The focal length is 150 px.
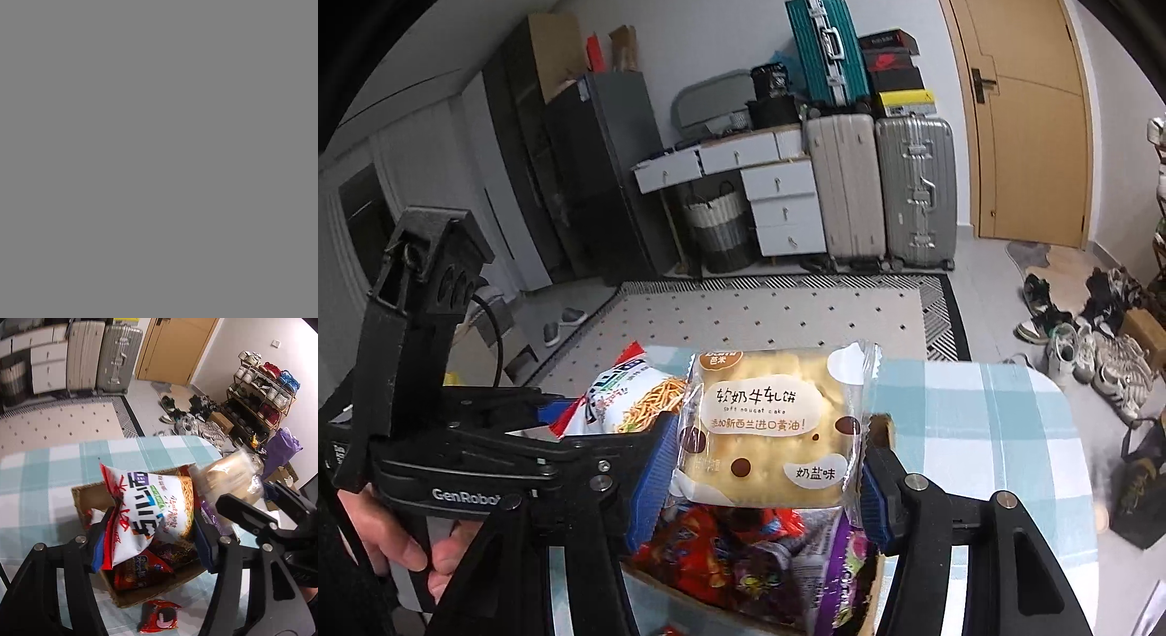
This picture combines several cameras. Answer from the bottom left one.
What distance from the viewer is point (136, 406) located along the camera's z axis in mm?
1312

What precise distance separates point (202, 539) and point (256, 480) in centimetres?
10.0

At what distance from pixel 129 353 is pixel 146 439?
3.943 feet

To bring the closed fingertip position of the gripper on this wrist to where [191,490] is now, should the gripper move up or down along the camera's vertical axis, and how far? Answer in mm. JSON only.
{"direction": "up", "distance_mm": 19}

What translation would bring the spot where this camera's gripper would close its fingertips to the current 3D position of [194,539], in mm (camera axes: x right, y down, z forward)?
(30, 16, -32)

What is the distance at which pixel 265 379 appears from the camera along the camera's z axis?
3.279ft

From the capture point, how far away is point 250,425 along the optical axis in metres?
1.366

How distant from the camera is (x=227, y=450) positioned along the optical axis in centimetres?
133.5

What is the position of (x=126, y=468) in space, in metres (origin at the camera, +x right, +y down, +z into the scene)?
(-0.075, -0.020, 0.340)

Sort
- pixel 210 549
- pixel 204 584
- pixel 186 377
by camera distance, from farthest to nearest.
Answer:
pixel 186 377
pixel 204 584
pixel 210 549

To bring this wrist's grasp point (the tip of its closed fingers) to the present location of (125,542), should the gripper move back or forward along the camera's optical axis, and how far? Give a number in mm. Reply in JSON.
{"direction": "back", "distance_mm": 38}

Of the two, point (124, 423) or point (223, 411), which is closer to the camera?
point (124, 423)

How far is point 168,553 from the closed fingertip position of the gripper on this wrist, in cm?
12.2

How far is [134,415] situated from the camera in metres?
1.215

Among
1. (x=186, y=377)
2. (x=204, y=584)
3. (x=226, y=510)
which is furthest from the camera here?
(x=186, y=377)

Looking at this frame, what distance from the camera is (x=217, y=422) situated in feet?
4.538

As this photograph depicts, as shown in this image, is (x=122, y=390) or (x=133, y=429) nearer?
(x=133, y=429)

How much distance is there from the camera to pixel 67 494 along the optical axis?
0.845 ft

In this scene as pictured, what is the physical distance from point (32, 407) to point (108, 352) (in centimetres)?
86.6

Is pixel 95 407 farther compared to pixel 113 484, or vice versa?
pixel 95 407

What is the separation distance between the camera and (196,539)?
9.5 centimetres

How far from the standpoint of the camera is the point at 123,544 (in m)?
0.093

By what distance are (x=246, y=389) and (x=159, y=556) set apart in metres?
1.824

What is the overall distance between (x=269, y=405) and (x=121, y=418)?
4.600 ft

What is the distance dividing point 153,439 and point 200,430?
103.1cm

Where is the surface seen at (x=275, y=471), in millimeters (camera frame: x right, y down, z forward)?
(1042, -37, 1045)

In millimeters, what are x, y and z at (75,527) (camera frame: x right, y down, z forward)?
(-149, 93, 231)
